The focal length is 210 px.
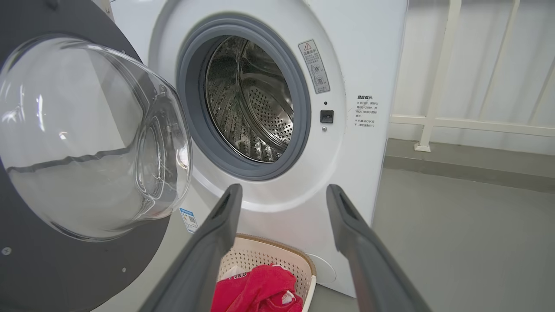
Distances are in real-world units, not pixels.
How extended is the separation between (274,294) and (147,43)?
2.062 feet

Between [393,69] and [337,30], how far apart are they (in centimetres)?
9.4

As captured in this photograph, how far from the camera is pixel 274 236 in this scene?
0.56 meters

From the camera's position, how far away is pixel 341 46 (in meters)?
0.30

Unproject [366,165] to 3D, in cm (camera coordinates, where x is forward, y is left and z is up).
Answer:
(35.7, -15.1, 1.5)

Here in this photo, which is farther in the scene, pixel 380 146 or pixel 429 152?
pixel 429 152

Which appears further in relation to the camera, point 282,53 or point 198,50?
point 198,50

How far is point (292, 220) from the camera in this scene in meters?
0.50

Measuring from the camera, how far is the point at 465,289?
21.60 inches

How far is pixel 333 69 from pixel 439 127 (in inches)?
46.49

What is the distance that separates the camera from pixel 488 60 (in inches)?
36.21

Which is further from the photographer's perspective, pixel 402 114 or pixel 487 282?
pixel 402 114

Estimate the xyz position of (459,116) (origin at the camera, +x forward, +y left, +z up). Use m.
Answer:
(1.070, -0.946, 0.302)

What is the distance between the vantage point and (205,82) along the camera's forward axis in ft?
1.81

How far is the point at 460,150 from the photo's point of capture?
1116 millimetres

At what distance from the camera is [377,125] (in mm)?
322

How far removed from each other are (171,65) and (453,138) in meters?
1.41
